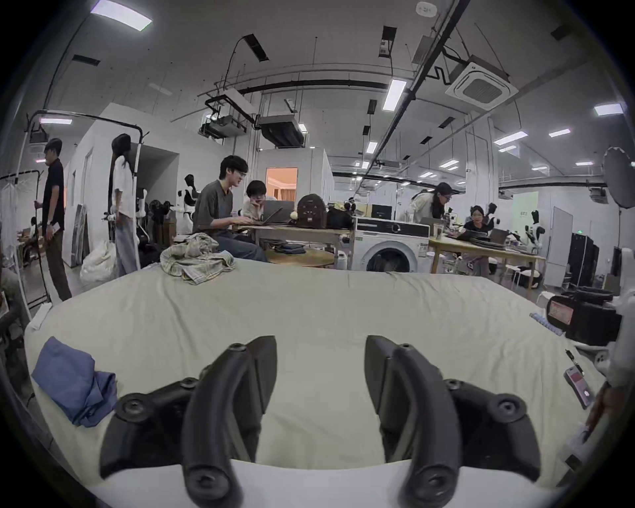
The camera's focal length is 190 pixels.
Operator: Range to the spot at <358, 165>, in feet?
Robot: 24.3
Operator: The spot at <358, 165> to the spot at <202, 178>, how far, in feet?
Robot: 19.9
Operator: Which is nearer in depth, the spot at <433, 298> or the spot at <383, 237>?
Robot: spot at <433, 298>
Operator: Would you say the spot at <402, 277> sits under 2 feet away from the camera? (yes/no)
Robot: no
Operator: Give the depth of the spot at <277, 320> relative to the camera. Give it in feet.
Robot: 1.5
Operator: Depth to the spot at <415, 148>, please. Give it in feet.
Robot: 22.5
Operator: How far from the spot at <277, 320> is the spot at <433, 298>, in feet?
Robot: 1.9
